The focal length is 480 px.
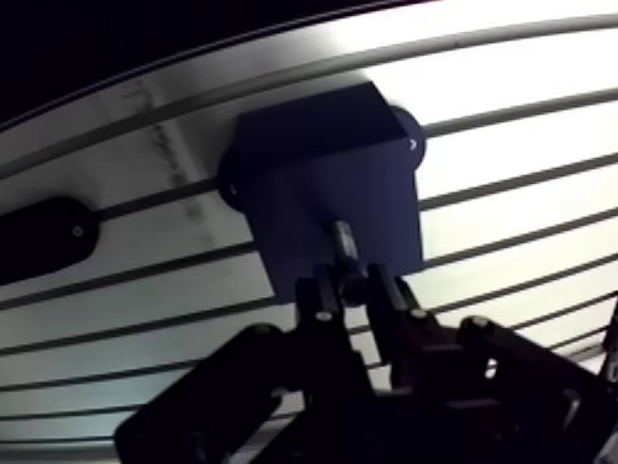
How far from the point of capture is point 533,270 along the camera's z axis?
13.32 inches

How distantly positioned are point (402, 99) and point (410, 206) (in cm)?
7.5

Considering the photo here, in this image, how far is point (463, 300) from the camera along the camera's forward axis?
34.7 centimetres

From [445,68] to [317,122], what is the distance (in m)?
0.085

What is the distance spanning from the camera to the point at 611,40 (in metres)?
0.232

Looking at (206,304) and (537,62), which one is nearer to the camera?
(537,62)

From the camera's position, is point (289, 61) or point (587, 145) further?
point (587, 145)

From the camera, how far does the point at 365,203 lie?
7.96 inches

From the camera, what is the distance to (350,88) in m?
0.239

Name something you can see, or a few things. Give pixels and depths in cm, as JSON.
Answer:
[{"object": "low black holder", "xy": [33, 241], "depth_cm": 26.1}, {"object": "dark blue block", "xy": [332, 173], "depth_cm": 19.2}]

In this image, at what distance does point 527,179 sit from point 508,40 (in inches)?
3.87

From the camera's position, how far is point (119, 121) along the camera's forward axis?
24.3 centimetres

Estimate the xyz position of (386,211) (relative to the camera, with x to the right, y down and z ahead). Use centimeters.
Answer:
(3.4, -0.9, 20.6)

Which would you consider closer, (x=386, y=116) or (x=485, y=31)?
(x=386, y=116)

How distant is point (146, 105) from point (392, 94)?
0.434 feet

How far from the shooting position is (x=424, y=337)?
0.417 feet

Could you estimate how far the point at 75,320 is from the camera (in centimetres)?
32.3

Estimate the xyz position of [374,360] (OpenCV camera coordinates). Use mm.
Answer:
(55, 106, 378)
